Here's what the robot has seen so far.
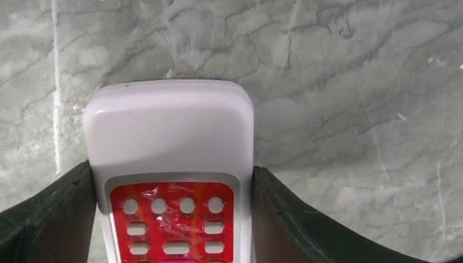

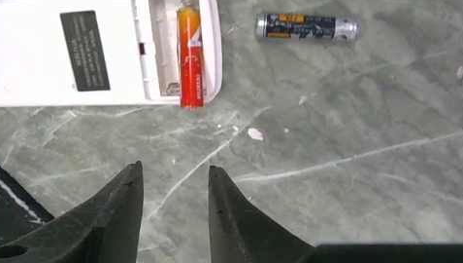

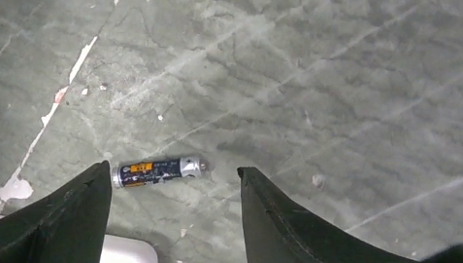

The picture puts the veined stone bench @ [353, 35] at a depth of 17 cm.
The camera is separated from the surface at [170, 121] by 19 cm.
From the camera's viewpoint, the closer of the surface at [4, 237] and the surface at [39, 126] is the surface at [4, 237].
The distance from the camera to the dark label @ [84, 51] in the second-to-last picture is 18 cm.
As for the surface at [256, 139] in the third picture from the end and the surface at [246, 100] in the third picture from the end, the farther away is the surface at [256, 139] in the third picture from the end.
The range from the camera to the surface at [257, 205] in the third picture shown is 11 cm.
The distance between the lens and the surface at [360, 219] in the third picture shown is 20 cm.
